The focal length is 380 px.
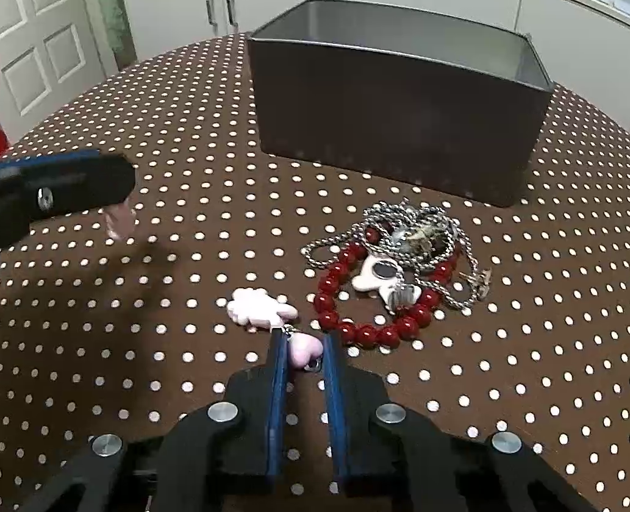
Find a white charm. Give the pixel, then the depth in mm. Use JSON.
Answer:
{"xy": [380, 273], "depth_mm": 142}

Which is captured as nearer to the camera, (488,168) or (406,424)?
(406,424)

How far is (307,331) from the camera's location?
0.442ft

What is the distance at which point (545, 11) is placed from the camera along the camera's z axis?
571mm

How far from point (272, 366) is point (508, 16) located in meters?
0.872

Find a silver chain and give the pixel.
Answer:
[402,225]

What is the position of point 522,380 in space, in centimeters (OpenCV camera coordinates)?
(7.7, 4.6, 11.9)

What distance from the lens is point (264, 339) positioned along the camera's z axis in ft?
0.434

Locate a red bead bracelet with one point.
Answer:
(365,333)

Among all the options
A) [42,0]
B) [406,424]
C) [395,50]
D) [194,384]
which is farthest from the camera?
[42,0]

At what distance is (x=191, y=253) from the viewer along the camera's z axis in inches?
6.23

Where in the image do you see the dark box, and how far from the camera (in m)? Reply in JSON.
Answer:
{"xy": [396, 124], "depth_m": 0.163}

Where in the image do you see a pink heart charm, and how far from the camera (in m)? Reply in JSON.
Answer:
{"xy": [307, 351], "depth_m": 0.120}

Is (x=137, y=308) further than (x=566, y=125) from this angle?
No

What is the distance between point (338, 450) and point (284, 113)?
15.6 cm

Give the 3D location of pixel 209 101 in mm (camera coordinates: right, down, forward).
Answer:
(-74, -109, 244)

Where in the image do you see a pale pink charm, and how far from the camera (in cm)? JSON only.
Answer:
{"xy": [257, 307], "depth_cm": 13.3}

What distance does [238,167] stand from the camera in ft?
0.638

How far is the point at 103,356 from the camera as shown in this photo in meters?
0.126

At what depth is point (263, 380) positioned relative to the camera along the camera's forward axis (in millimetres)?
92

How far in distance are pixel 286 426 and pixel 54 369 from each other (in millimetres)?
95

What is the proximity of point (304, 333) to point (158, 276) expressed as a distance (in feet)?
0.230

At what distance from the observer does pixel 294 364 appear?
0.121 m
